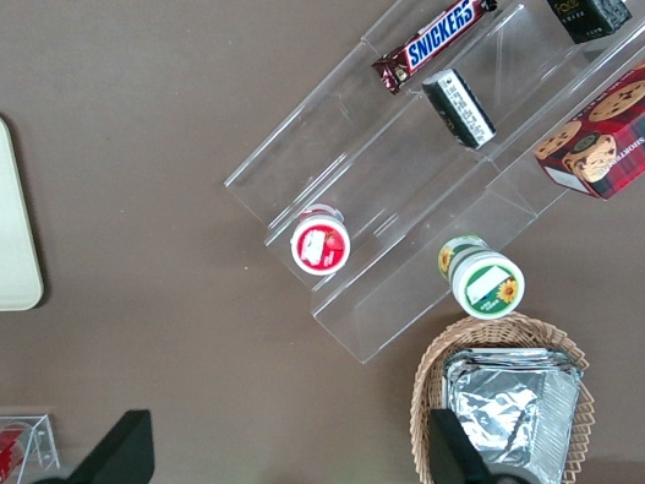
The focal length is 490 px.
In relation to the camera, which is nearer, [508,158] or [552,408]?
[508,158]

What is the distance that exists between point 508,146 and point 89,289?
52.0 cm

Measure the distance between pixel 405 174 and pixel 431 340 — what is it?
0.722 ft

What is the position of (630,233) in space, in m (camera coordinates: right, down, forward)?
(0.372, -0.010, 0.588)

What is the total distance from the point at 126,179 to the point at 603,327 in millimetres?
622

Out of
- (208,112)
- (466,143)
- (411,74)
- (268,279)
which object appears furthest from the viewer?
(268,279)

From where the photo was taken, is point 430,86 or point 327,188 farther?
point 327,188

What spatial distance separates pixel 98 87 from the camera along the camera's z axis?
54.8 cm

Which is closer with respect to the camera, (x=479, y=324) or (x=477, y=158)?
(x=477, y=158)

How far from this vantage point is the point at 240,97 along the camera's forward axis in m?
0.551

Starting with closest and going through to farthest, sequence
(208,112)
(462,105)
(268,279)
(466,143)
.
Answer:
(462,105), (466,143), (208,112), (268,279)

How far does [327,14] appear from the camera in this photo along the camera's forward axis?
1.734 ft

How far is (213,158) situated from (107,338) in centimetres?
27.9

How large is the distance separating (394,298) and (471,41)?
28.1 centimetres

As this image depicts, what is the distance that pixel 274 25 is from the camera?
531 mm

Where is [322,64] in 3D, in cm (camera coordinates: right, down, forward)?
(0.0, -19.7, 54.1)

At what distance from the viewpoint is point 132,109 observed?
1.821ft

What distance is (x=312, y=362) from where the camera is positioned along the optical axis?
2.099 feet

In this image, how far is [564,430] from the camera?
1.910ft

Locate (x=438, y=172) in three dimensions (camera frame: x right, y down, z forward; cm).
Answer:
(13.8, -8.3, 57.7)

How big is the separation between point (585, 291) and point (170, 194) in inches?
20.68

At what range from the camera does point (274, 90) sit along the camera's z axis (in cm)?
54.9

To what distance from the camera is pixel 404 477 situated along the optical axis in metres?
0.688
